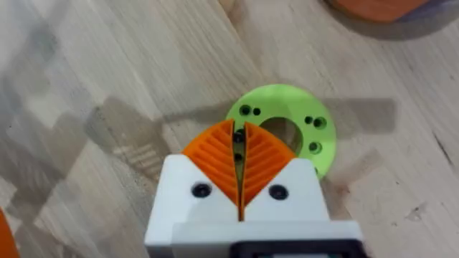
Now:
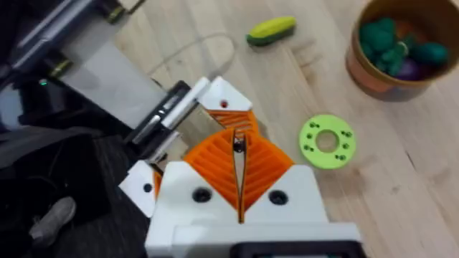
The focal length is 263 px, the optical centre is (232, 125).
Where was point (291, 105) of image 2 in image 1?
[204, 74]
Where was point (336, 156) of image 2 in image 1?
hidden
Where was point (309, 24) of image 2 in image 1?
out of view
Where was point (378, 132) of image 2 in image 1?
[379, 107]
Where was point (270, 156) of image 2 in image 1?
on the gripper
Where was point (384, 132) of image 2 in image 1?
[391, 104]
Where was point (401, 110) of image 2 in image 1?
[421, 54]
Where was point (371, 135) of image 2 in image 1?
[367, 113]
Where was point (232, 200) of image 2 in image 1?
on the gripper
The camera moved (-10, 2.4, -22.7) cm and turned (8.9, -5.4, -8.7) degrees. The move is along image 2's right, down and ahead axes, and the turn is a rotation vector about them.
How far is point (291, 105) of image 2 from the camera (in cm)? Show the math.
Same point in image 1: (204, 74)
Lens distortion: small
Without the rotation = (204, 74) rotated by (-8.9, 5.4, 8.7) degrees = (234, 114)
Disparity in x = 234 - 291 = -57 px
Pixels from centre = 234 - 232 = 2 px
Depth = (focal length * move right - pixels from centre * move ahead) / disparity = (263 * (-10) - 2 * (-22.7)) / (-57) = (-2630 - (-45.4)) / (-57) = -2584.6 / (-57) = 45.3 cm
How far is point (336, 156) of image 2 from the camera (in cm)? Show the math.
Same point in image 1: hidden, so can't triangulate
Estimated depth: about 42.3 cm
